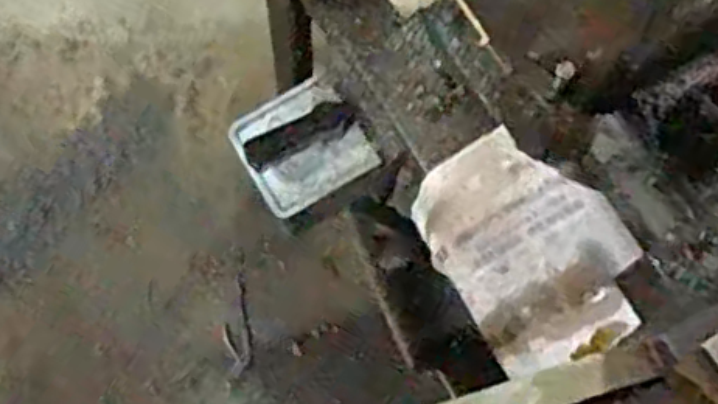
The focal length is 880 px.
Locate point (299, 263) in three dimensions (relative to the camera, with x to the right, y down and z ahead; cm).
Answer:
(-9.2, 9.0, 130.9)

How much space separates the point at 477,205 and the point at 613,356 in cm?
21.5

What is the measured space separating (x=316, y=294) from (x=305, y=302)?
20 millimetres

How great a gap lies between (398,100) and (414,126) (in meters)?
0.024

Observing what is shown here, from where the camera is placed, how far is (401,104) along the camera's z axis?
0.665 metres

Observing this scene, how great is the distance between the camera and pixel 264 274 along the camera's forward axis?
1317 millimetres

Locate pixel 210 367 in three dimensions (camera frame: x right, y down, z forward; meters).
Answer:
(-0.219, 0.241, 1.287)

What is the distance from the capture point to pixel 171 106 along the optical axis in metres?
1.447

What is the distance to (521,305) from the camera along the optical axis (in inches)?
23.79

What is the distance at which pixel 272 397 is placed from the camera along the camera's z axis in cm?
129.2

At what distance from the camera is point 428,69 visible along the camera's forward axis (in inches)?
25.70

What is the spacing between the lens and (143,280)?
1.342m

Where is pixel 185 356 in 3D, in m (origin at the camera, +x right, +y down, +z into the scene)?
(-0.258, 0.227, 1.294)

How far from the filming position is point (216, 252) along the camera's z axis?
4.412ft

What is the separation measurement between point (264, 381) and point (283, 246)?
0.199 meters

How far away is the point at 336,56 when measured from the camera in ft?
2.228

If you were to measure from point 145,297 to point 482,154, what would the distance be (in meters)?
0.844
